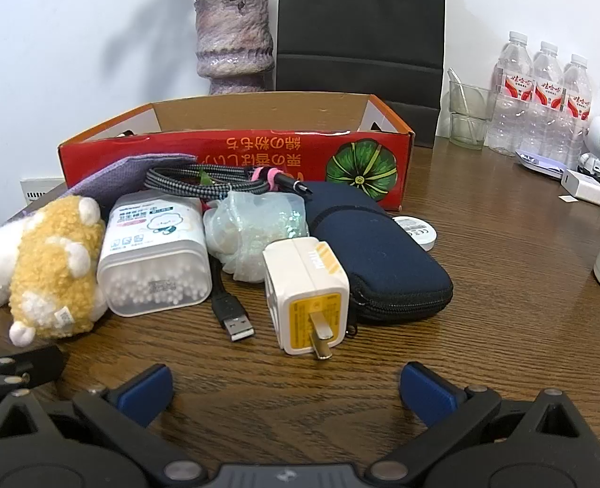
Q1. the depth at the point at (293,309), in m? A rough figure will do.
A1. 0.15 meters

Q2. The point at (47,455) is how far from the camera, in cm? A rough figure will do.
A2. 4 centimeters

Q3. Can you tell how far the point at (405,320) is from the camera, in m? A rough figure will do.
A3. 0.19 meters

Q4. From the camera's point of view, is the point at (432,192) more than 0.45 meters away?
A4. no

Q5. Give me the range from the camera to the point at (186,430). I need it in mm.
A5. 127 millimeters

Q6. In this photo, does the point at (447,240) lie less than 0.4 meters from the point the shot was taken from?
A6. yes

